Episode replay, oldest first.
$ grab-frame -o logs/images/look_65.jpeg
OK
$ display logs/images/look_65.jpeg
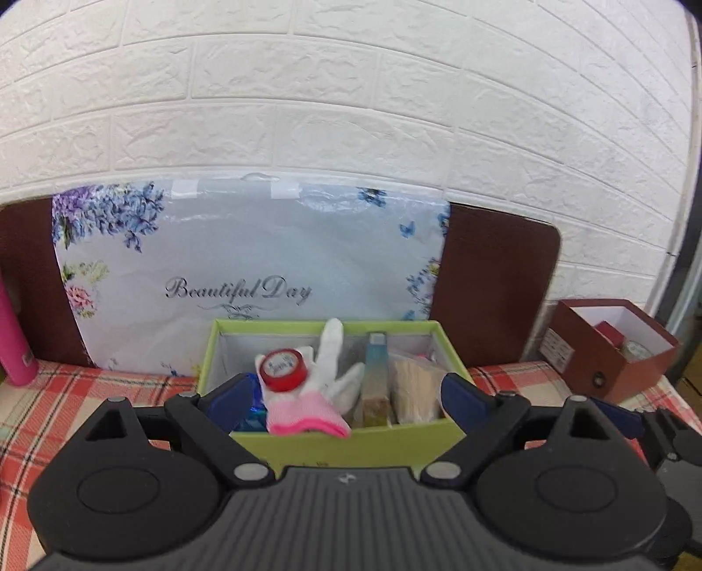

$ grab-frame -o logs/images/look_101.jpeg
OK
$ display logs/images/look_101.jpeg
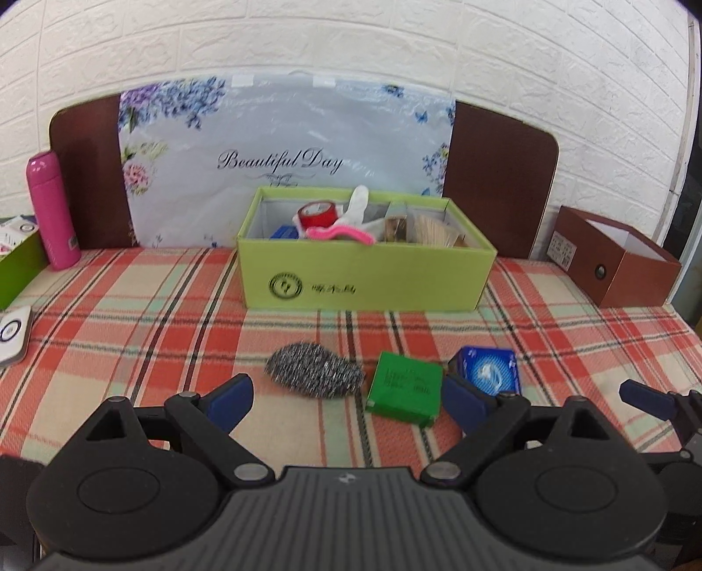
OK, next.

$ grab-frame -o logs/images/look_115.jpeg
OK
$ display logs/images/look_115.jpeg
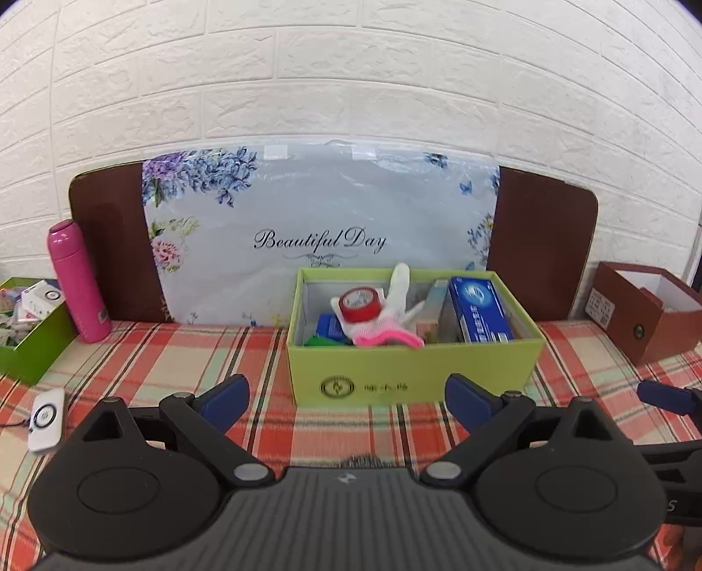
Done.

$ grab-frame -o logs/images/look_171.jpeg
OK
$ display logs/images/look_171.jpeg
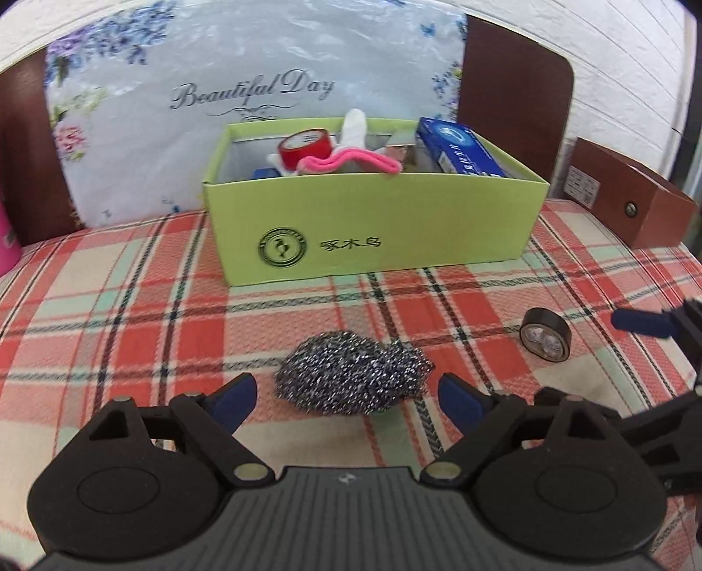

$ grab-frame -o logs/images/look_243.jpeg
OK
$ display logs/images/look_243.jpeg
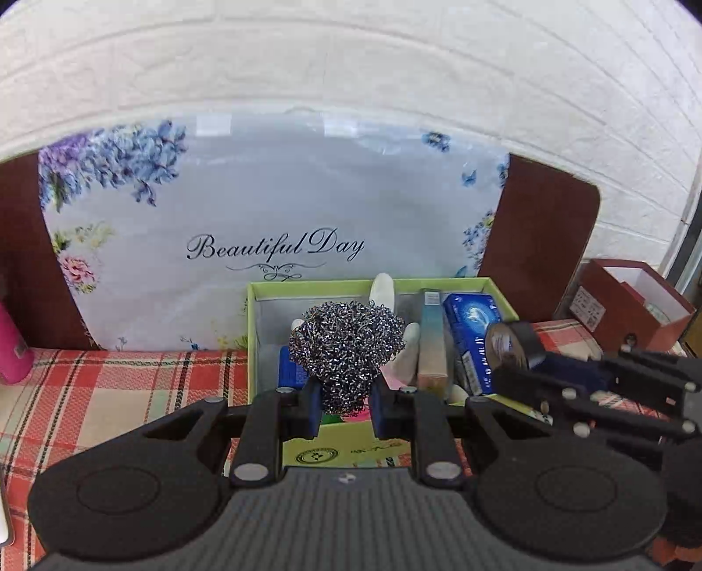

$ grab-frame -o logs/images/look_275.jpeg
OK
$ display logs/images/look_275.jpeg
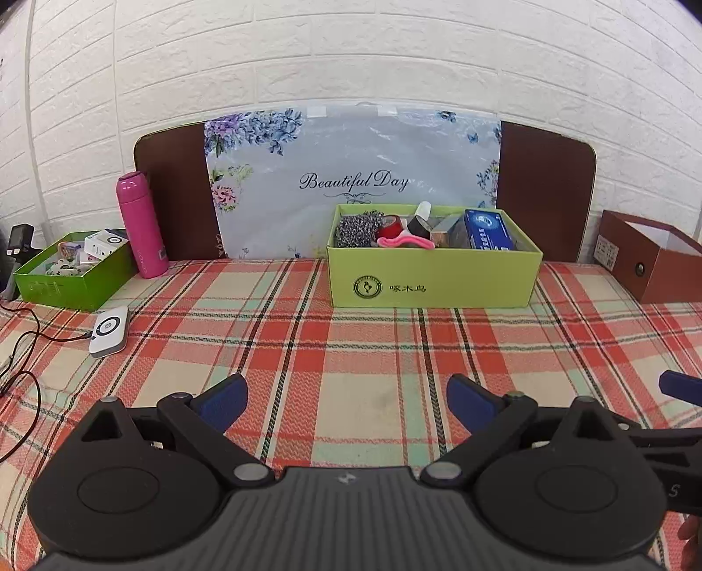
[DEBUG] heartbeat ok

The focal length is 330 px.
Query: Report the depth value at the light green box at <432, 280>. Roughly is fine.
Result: 0.40 m
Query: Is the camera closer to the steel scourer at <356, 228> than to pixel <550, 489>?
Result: no
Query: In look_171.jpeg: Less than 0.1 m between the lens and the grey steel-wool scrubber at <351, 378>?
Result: no
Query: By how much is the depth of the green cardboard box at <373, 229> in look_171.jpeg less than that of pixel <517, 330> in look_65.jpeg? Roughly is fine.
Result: 0.24 m
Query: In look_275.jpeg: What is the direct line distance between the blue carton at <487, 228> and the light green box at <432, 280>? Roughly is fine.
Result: 0.12 m
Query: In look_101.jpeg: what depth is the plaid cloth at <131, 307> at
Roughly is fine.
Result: 0.33 m
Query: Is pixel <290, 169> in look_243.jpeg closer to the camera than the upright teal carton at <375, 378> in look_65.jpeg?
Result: yes
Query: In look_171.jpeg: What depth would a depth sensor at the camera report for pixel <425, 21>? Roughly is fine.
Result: 0.26 m
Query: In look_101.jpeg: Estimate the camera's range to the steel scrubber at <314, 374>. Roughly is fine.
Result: 0.25 m
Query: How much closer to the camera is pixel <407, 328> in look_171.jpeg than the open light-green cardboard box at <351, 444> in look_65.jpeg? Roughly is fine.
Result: 0.04 m
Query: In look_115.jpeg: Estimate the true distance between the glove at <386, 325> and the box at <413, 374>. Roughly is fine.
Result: 0.06 m
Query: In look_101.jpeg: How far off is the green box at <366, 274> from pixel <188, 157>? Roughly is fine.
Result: 0.30 m
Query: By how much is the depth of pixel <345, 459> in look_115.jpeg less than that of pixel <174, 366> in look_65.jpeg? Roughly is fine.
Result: 0.11 m
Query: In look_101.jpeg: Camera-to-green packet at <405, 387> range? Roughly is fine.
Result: 0.27 m
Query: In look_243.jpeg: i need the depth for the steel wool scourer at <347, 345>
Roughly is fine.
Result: 0.14 m
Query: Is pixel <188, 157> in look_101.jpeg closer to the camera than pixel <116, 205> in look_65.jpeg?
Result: no
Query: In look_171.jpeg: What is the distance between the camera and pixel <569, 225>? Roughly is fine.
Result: 0.37 m
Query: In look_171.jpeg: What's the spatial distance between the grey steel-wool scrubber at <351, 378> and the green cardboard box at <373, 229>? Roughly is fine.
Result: 0.12 m
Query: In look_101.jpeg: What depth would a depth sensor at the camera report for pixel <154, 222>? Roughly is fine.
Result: 0.44 m
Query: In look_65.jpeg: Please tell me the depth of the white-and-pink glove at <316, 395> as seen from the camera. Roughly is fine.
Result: 0.29 m
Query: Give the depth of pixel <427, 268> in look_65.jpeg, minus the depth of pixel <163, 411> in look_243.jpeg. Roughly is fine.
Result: 0.11 m
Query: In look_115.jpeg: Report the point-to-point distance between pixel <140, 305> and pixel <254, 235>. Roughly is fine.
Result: 0.24 m
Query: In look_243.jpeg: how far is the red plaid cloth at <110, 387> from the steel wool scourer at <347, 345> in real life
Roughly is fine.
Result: 0.31 m
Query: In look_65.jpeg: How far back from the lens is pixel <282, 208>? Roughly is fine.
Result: 0.33 m
